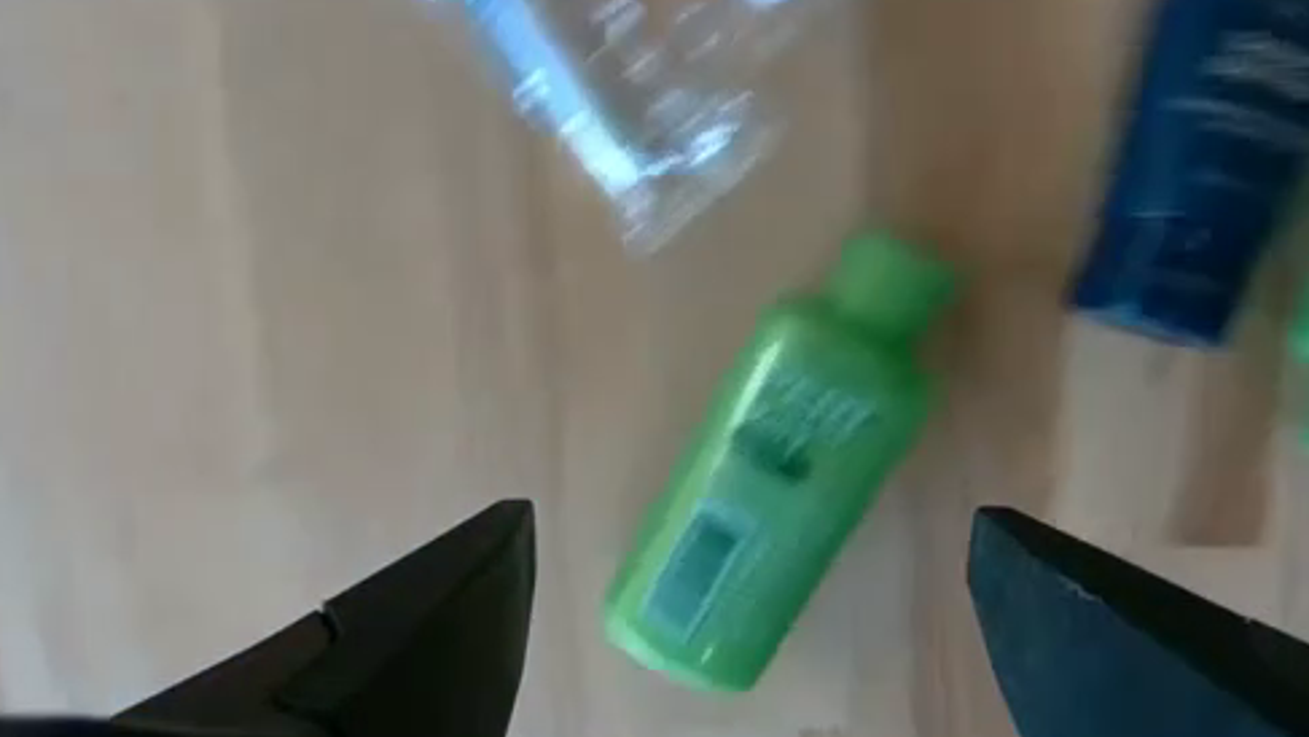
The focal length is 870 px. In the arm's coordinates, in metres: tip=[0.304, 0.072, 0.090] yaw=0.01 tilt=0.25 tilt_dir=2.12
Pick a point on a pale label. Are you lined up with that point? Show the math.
Pale label: pixel (775, 501)
Spot straight below the gripper: (768, 474)
Offset right in the picture ≈ 0.002 m
Offset up in the picture ≈ -0.006 m
Picture right, in the arm's axes = (cos(yaw), sin(yaw)) = (cos(0.01), sin(0.01)) = (1.000, 0.010)
Picture up, in the arm's axes = (-sin(yaw), cos(yaw)) = (-0.010, 1.000)
Move = offset right × picture right + offset up × picture up = 0.002 × (1.000, 0.010) + (-0.006) × (-0.010, 1.000) = (0.002, -0.006) m
Goal = tip + move = (0.304, 0.072) + (0.002, -0.006) = (0.306, 0.066) m
Distance to move = √(0.002² + (-0.006)²) = 0.006 m
Lined up (within 0.02 m)? 0.006 < 0.02, so yes
